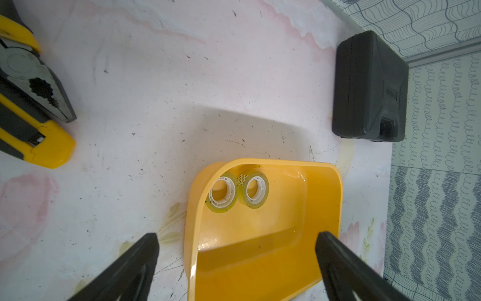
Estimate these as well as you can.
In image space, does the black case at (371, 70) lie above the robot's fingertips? Yes.
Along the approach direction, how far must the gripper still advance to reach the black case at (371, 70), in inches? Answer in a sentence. In the pointing direction, the distance still to close between the jaws and the black case at (371, 70) is 10.9 inches.
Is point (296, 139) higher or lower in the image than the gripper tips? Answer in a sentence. Point (296, 139) is higher in the image.
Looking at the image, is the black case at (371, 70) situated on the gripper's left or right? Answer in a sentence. With respect to the fingers, the black case at (371, 70) is located on the right.
